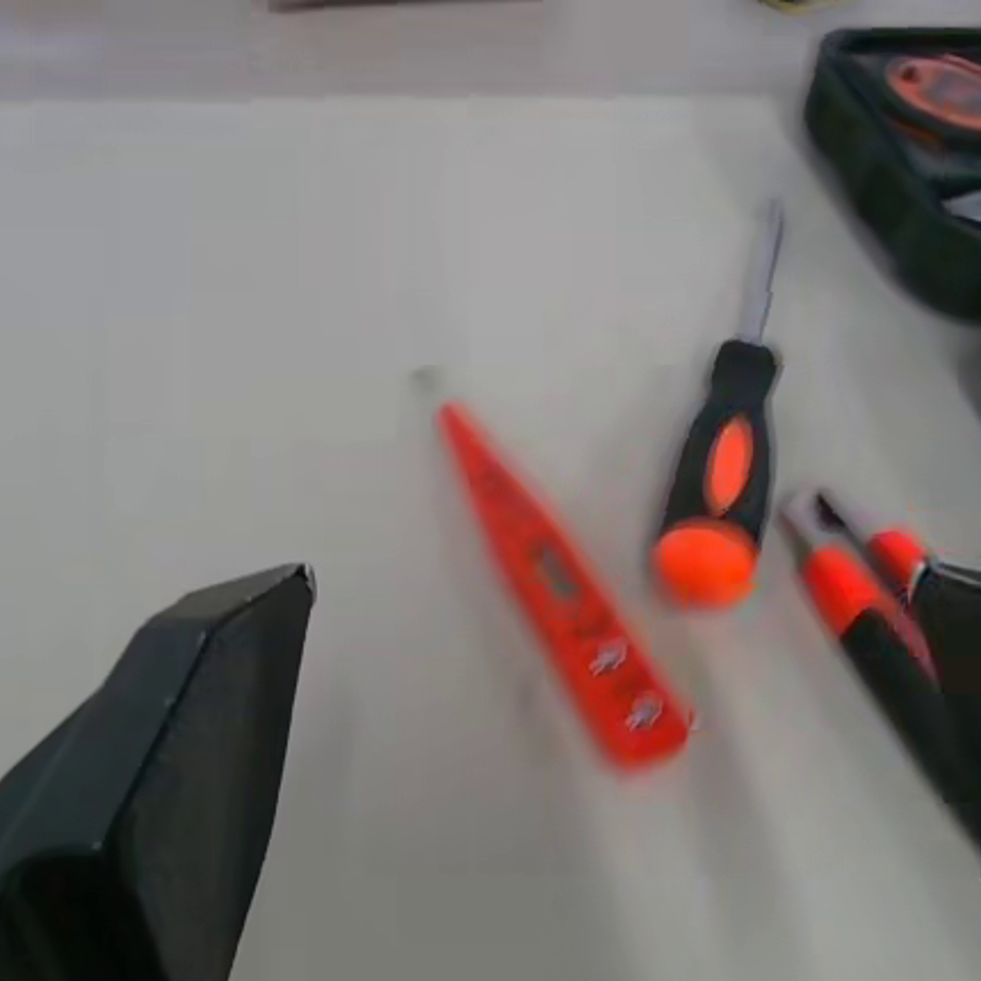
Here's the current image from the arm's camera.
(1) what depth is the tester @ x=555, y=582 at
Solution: ~19 cm
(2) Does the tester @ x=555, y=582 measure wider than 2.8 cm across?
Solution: no
